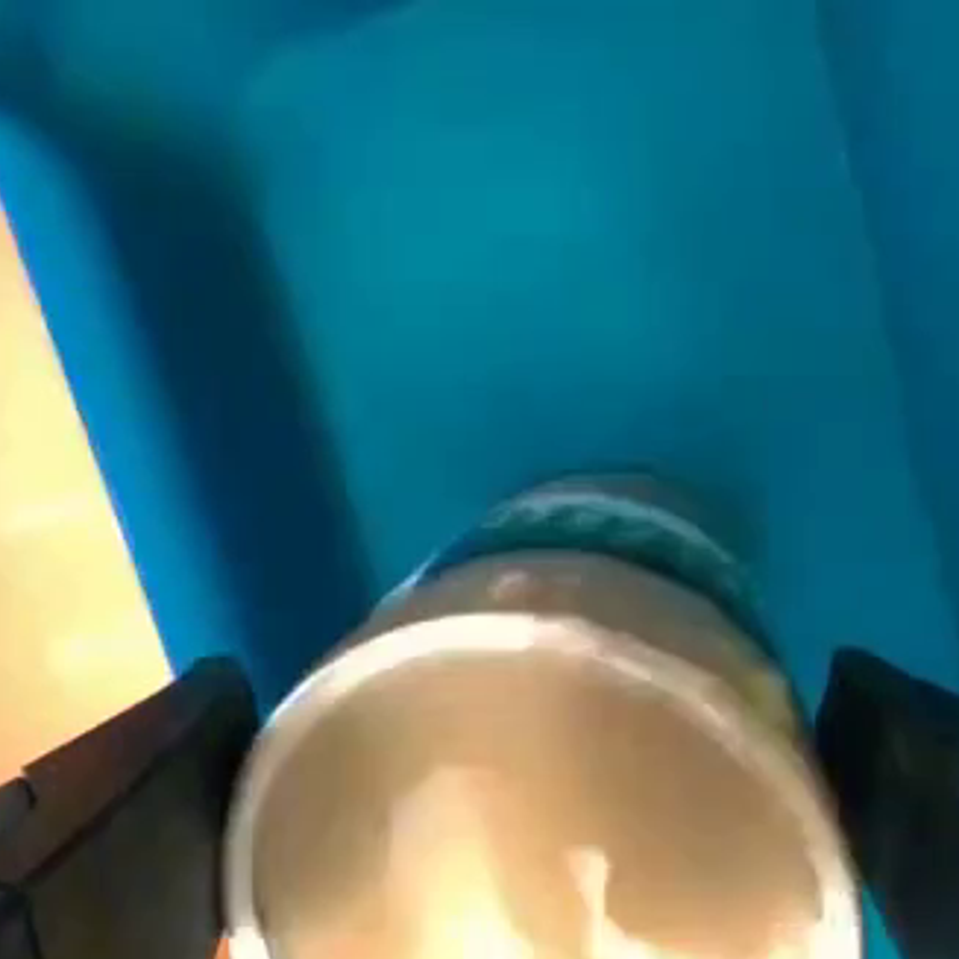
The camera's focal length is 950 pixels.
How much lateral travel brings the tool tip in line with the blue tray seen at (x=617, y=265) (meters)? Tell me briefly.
For the blue tray seen at (x=617, y=265): 0.020 m right.
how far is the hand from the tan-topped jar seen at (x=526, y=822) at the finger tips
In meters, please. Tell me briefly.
About 0.030 m from the tan-topped jar seen at (x=526, y=822).
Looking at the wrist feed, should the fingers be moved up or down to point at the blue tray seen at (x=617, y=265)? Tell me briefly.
I'd say up.
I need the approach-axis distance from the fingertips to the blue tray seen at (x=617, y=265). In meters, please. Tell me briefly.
0.084 m.
